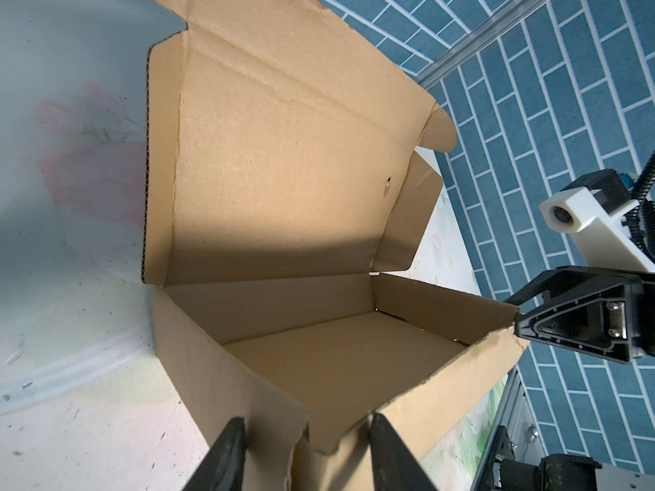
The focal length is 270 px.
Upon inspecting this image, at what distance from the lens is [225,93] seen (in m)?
0.151

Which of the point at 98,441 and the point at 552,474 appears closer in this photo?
the point at 98,441

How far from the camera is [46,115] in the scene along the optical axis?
0.590 ft

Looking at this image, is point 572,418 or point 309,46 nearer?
point 309,46

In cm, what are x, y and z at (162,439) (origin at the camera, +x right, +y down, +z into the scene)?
(-11.6, 12.8, 17.7)

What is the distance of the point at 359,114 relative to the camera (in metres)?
0.227

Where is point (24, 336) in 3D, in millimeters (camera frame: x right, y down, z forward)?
(-178, 49, 144)

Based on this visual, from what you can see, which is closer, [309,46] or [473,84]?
[309,46]

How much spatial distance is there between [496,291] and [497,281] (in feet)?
0.088

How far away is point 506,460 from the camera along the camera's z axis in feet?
1.689

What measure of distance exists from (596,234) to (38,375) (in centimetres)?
40.8

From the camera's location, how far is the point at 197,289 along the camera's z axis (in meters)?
0.182

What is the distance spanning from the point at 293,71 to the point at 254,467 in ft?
0.615

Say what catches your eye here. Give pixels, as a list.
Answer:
- paper box (326,365)

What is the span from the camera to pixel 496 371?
224mm

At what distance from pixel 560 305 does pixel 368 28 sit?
50.7 cm

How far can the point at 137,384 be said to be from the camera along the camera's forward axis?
0.175m

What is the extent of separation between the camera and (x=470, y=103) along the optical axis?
28.41 inches
